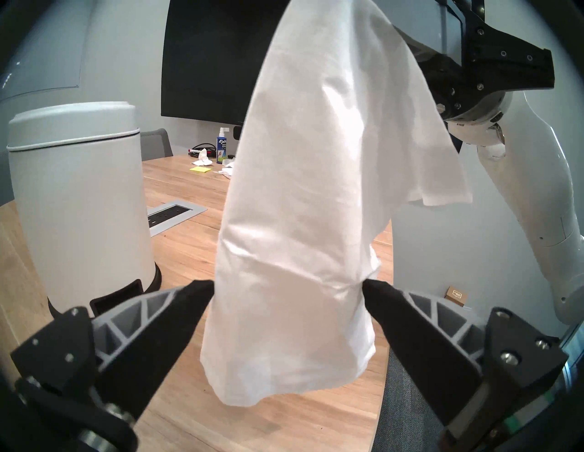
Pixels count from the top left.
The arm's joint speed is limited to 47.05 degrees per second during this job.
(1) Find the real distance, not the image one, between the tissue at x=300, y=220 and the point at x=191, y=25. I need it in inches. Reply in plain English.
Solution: Looks like 60.7 inches.
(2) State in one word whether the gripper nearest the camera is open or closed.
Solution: Open
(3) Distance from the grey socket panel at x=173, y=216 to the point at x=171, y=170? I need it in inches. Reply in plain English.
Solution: Around 19.8 inches, point to point.
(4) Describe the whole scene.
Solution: A white sheet of cloth or tissue hangs in front of the camera, held up by another robot arm, with the near gripper's fingers on either side of it. Behind it is a wooden table with a white bin, a socket panel and a few small items. A dark screen and pale walls are in the background.
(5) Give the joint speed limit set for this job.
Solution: 47.05 degrees per second
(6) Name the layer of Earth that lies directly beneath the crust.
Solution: The mantle
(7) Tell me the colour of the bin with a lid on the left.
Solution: The bin is white.
